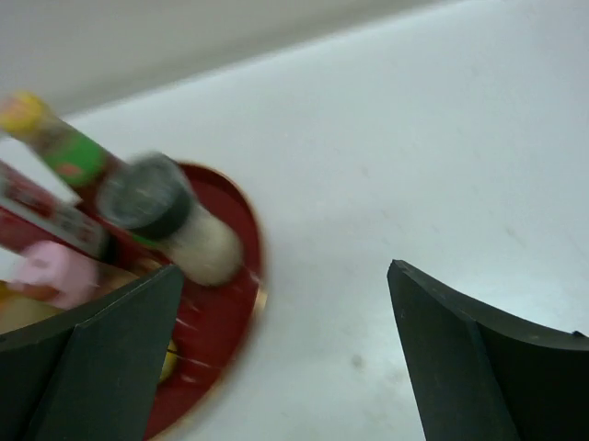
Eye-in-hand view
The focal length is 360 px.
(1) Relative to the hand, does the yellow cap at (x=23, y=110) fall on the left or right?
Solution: I'd say left.
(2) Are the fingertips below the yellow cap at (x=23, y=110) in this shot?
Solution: Yes.
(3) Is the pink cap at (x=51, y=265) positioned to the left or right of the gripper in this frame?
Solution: Left.
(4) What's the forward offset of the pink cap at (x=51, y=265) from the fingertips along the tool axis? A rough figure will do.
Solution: 3 inches in the pointing direction.
